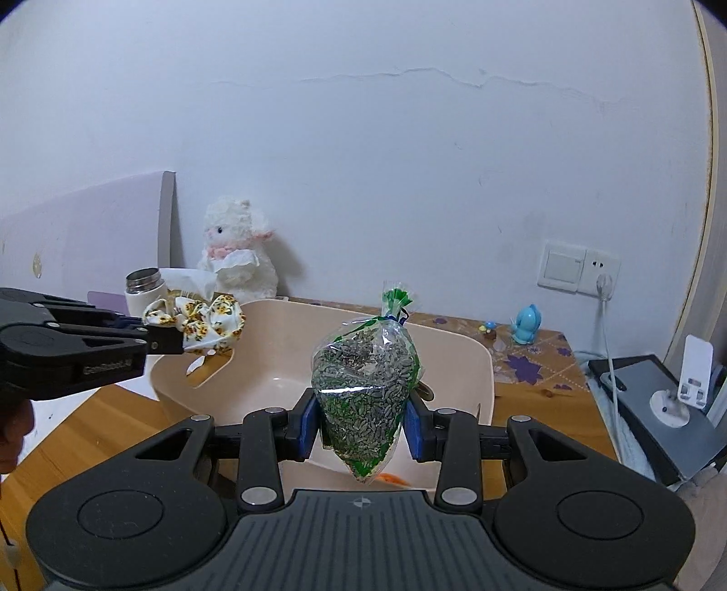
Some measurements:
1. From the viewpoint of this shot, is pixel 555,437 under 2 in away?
No.
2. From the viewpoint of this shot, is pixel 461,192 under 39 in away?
Yes.
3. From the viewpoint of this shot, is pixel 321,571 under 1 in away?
No.
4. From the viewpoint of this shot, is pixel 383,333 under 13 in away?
Yes.
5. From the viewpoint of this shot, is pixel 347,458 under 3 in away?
No.
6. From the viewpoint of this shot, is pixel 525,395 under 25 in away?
Yes.
